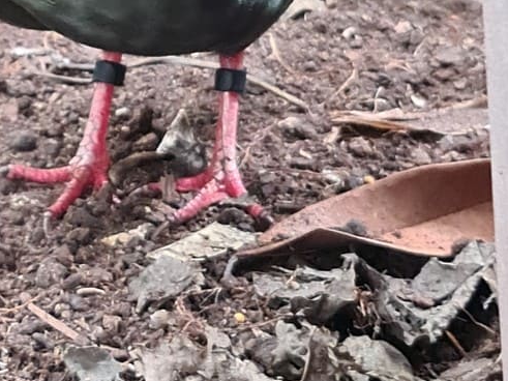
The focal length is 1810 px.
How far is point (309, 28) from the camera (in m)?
0.70
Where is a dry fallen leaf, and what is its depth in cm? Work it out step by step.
Location: (392, 214)
Endpoints: (238, 252), (489, 197)
Size in pixels = √((489 − 238)² + (252 − 197)²) = 257 px
Actual size ≈ 7.8 cm
Depth = focal length × actual size ÷ size in pixels = 1810 × 7.8 ÷ 257 = 54.9 cm
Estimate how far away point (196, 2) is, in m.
0.52
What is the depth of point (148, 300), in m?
0.52
